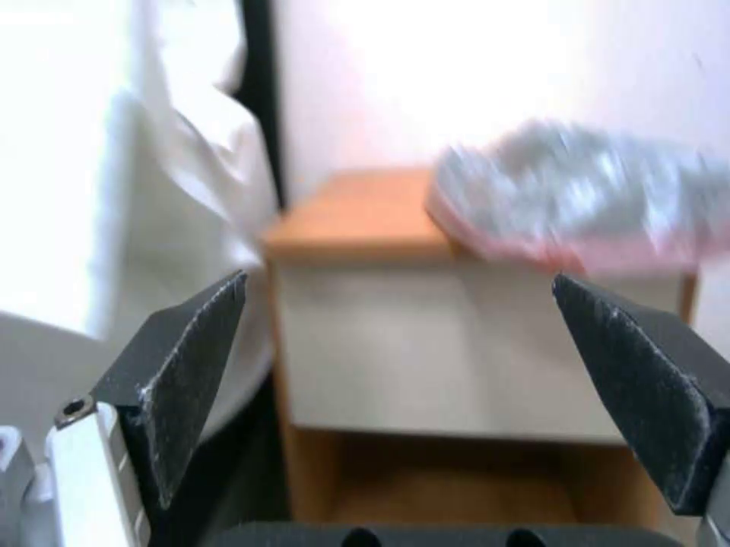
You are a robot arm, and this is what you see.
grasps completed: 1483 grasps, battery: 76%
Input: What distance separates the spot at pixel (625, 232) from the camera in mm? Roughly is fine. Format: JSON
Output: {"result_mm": 225}
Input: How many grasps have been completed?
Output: 1483 grasps have been completed.
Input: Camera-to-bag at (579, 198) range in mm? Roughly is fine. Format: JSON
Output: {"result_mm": 236}
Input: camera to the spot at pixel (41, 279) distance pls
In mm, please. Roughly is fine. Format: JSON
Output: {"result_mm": 94}
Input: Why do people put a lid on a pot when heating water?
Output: A lid keeps the heat in, so the water boils sooner.
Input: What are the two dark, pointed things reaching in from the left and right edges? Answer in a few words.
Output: The gripper's fingers
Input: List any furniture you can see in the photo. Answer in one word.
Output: Cabinet
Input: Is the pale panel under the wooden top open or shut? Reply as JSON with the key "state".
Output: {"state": "shut"}
